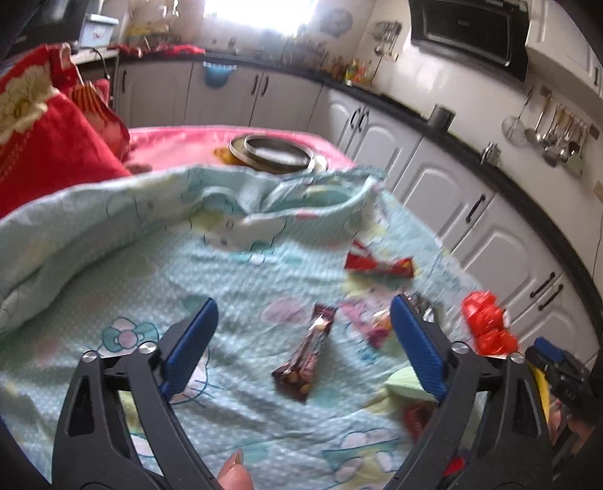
**Which is the more faraway one, the point at (282, 74) or the point at (495, 269)? Answer in JSON.**
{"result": "point at (282, 74)"}

**Which is the more faraway one, the point at (239, 289) or the point at (246, 412)? Answer in JSON.**
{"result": "point at (239, 289)"}

**Which is the more faraway one, the point at (204, 264) or the point at (446, 354)? Answer in JSON.**
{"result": "point at (204, 264)"}

